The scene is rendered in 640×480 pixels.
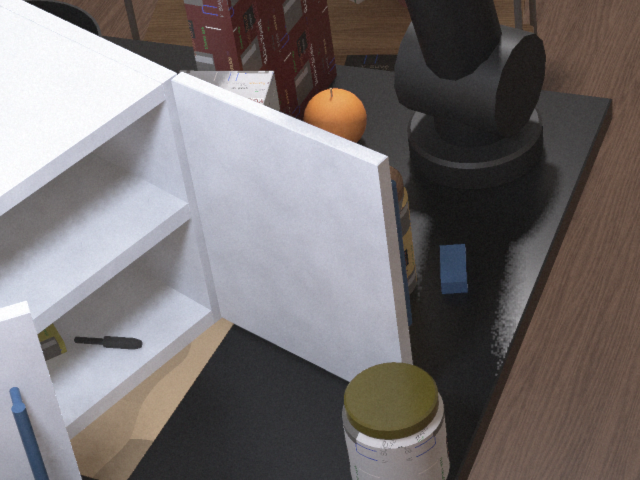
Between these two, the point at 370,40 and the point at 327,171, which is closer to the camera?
the point at 327,171

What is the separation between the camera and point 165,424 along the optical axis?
162.3 centimetres

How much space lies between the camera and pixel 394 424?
145.8 centimetres

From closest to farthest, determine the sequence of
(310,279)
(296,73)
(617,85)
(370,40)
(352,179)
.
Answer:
(352,179), (310,279), (296,73), (370,40), (617,85)

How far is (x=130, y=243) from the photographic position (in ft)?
5.198

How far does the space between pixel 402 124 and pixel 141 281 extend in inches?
14.04

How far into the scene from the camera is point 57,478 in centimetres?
144.1

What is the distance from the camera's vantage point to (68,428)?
1.614 metres

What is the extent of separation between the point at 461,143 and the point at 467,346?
0.259m

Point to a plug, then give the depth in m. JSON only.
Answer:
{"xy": [111, 342], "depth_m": 1.674}

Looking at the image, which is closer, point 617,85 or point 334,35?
point 334,35

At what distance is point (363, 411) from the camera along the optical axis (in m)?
1.473

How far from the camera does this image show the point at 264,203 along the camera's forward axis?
1551 mm

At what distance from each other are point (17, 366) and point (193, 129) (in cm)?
30.3

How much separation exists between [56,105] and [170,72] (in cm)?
10.2

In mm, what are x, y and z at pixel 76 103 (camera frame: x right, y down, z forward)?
(-209, -117, 1522)

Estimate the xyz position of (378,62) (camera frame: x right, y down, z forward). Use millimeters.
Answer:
(94, -284, 2843)

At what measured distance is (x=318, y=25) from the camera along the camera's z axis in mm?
1931
